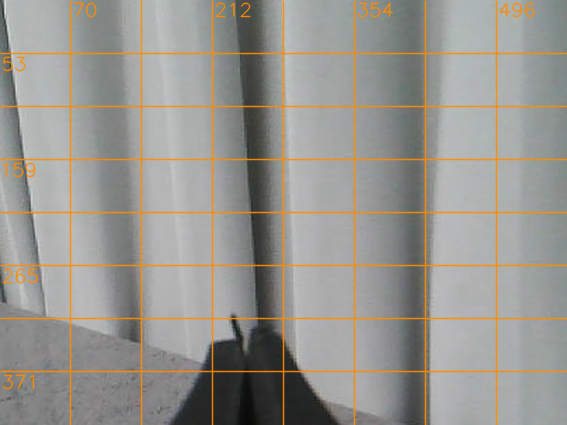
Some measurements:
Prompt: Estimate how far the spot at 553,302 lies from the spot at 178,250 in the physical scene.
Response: 307 mm

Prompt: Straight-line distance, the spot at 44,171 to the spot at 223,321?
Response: 239 mm

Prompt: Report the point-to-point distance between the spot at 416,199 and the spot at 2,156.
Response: 429 mm

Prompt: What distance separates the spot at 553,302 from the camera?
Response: 457 mm

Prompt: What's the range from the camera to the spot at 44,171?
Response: 673 mm

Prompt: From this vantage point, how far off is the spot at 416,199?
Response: 528 mm

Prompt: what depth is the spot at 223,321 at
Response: 610 mm

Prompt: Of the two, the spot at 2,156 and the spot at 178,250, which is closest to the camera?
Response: The spot at 178,250

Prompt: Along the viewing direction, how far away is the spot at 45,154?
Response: 665 mm

